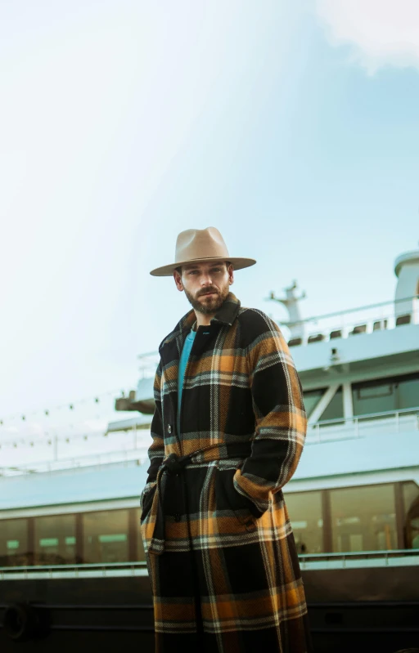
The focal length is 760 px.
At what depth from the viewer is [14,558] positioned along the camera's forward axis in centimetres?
678

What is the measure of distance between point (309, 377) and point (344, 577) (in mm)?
2732

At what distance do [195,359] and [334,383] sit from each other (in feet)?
15.9

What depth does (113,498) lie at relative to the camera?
631 centimetres

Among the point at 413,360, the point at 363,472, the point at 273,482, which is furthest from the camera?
the point at 413,360

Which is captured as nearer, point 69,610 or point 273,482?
point 273,482

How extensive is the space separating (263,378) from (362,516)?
133 inches

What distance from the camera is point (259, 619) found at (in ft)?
7.32

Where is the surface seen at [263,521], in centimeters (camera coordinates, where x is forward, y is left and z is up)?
(230, -16, -59)

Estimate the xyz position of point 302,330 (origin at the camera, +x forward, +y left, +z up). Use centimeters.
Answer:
(771, -94, -4)

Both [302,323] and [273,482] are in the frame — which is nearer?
[273,482]

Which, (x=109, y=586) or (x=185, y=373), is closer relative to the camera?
(x=185, y=373)

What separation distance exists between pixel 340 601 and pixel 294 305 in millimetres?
4972

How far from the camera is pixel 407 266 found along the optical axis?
26.9ft

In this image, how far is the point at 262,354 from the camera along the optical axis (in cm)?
237

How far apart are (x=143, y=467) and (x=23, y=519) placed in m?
1.40

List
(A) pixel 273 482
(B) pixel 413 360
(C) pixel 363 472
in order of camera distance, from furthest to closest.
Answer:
(B) pixel 413 360 → (C) pixel 363 472 → (A) pixel 273 482

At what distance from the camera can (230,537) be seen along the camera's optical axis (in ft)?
7.39

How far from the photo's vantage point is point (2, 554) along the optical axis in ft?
22.6

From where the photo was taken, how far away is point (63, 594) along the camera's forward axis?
223 inches

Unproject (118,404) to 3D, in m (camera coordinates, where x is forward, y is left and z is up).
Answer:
(8.25, 0.99, -0.84)

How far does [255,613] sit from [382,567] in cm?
258

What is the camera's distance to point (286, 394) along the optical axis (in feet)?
7.52
